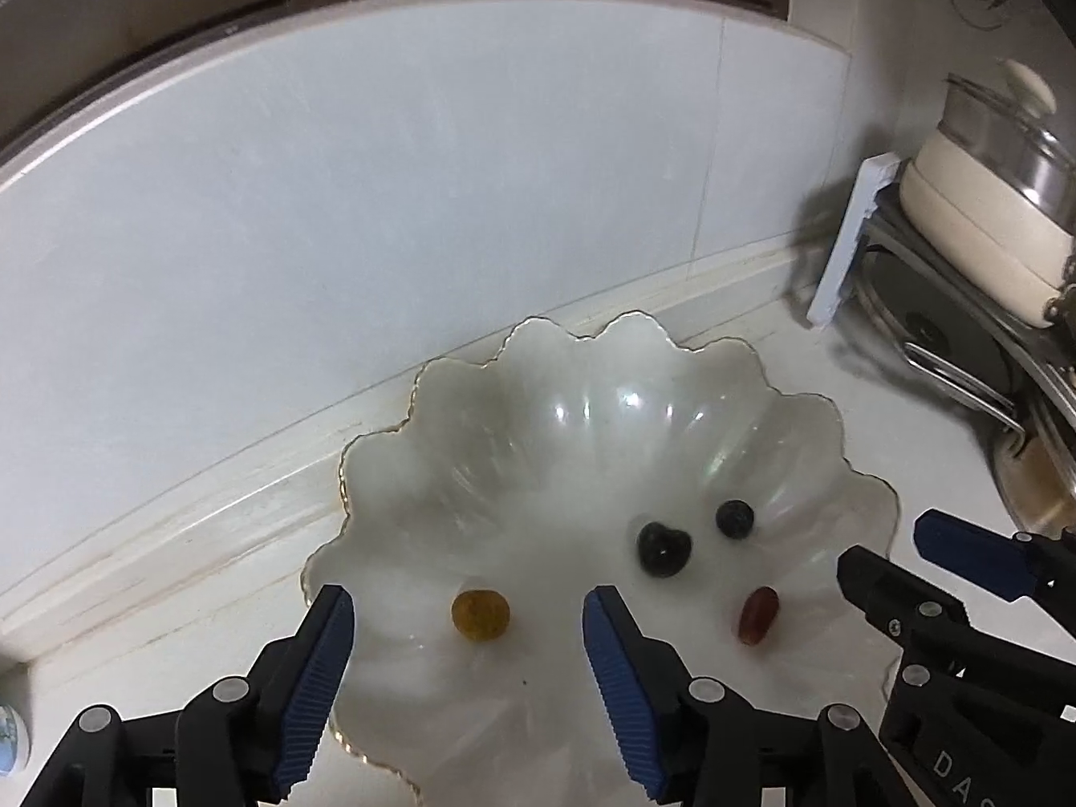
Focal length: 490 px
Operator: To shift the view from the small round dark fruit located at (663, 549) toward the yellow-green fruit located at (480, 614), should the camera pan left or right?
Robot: left
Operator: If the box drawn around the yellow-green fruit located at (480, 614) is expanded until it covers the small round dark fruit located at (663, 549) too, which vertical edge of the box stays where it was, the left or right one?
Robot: left
